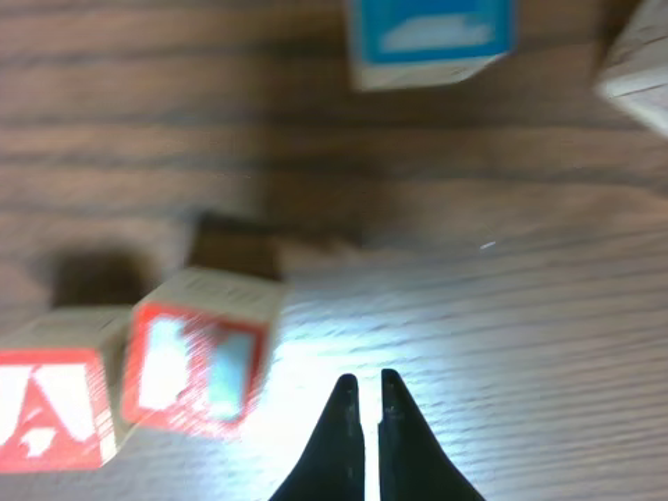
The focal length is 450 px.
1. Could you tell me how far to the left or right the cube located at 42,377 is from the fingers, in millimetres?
71 mm to the left
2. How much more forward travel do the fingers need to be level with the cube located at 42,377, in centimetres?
0.7 cm
